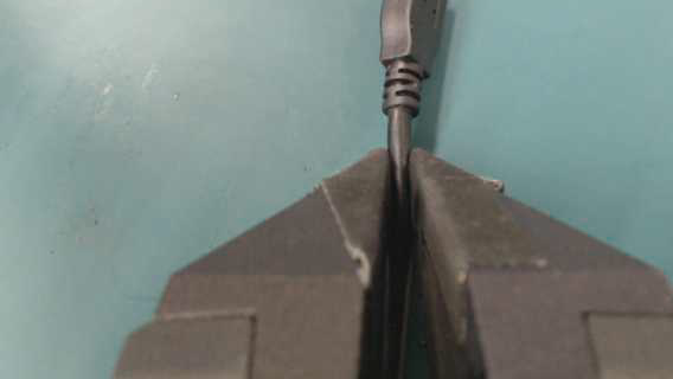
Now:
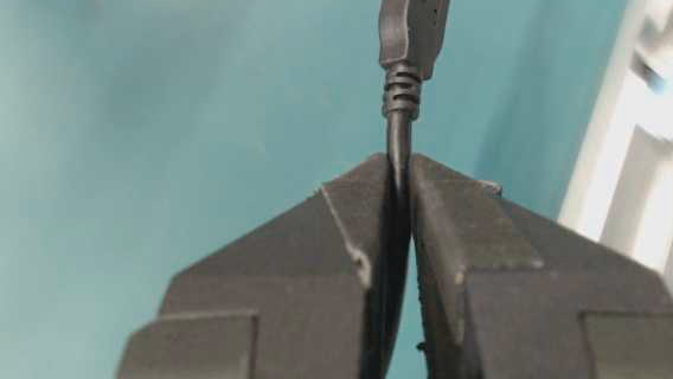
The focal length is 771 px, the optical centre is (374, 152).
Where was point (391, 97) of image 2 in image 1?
moved
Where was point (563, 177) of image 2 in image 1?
out of view
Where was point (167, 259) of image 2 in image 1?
out of view
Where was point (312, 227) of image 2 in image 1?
on the gripper
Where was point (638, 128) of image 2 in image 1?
out of view
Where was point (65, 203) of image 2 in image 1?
out of view
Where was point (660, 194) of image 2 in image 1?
out of view
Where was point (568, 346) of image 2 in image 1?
on the gripper
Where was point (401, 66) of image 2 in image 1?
moved
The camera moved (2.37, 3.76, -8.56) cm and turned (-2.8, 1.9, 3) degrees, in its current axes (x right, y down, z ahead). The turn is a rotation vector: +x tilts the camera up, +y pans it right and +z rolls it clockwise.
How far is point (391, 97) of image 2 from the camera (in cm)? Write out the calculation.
In image 1: it moved, so can't triangulate
Estimated depth ≈ 14.4 cm
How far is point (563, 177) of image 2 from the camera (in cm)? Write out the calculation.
In image 1: out of view, so can't triangulate
Estimated depth ≈ 22.4 cm
